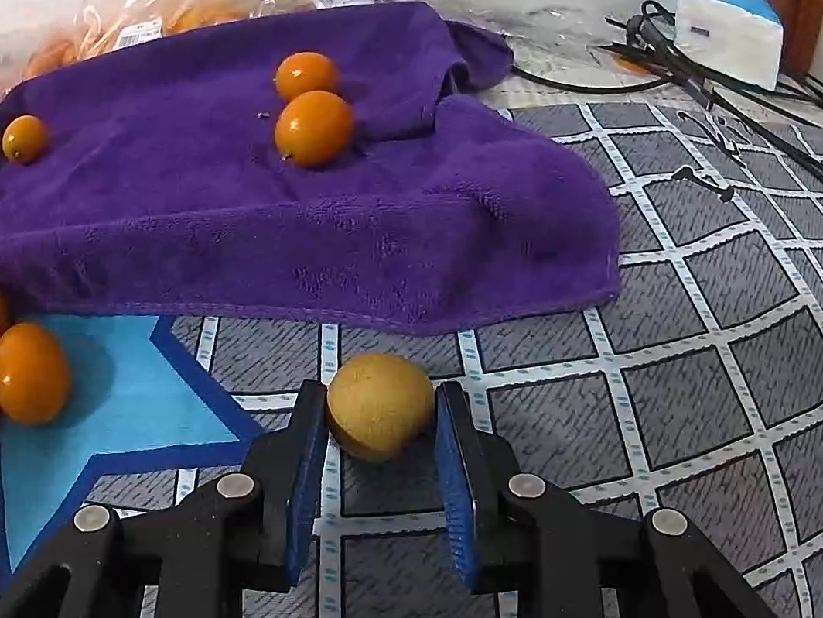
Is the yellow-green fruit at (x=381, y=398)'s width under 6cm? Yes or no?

yes

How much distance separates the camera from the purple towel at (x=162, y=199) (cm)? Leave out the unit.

19.9

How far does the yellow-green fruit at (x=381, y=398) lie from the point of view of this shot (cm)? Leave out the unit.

10.6

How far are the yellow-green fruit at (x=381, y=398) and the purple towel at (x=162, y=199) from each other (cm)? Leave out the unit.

15.0

